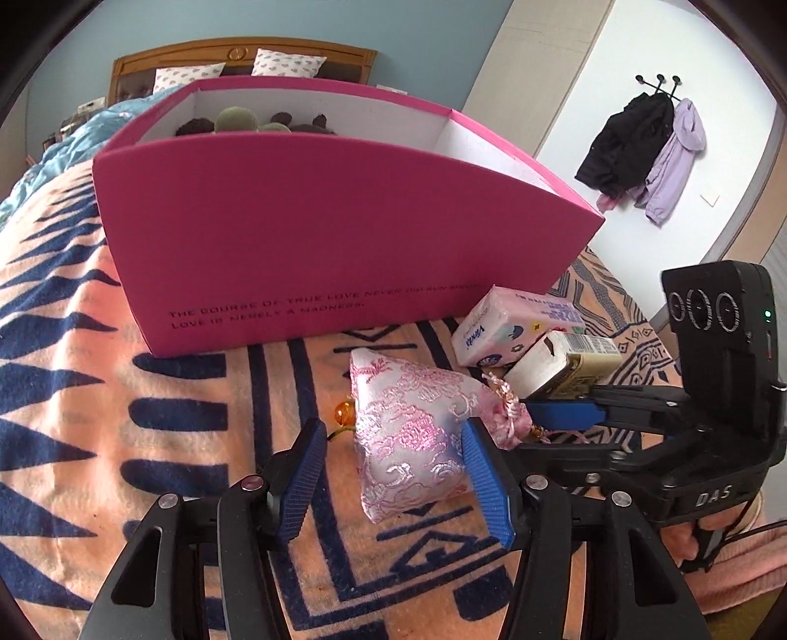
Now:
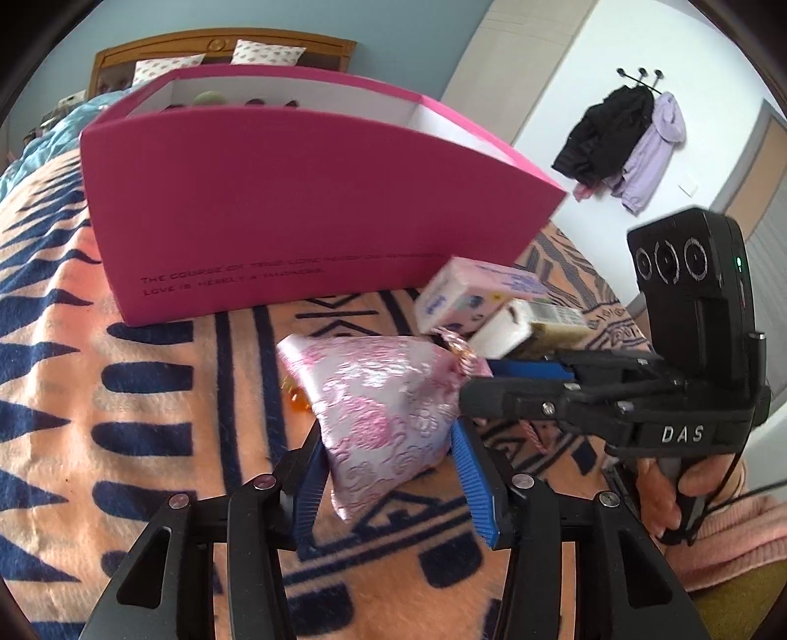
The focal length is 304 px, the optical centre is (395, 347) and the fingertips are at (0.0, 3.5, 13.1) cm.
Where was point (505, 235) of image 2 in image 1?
[543, 263]
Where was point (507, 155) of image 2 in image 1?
[547, 181]
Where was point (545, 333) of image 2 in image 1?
[581, 363]
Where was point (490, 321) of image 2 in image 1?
[529, 352]
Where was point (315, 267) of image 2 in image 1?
[354, 301]
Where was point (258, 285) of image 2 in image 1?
[294, 319]
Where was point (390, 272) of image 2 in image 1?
[430, 303]
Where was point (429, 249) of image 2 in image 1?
[468, 281]
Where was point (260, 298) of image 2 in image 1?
[297, 331]
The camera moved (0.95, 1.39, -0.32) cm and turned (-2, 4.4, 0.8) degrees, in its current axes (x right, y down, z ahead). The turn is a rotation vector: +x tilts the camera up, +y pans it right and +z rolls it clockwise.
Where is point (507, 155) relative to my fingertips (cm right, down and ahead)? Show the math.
In image 1: (547, 181)
Lens distortion: too large to triangulate
Estimated depth ≈ 22.1 cm
Right of the camera ≈ 10.2 cm
Down from the camera ≈ -17.4 cm
Offset = (right, down, depth) − fingertips = (10.2, -17.4, 22.1) − (0.0, 3.5, 13.1) = (10.2, -20.9, 9.0) cm
Between the fingers? no
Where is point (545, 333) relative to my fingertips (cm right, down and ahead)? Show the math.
In image 1: (581, 363)
Lens distortion: too large to triangulate
Estimated depth ≈ 15.5 cm
Right of the camera ≈ 8.4 cm
Down from the camera ≈ -0.8 cm
Offset = (right, down, depth) − fingertips = (8.4, -0.8, 15.5) − (0.0, 3.5, 13.1) = (8.4, -4.3, 2.4) cm
Between the fingers? no
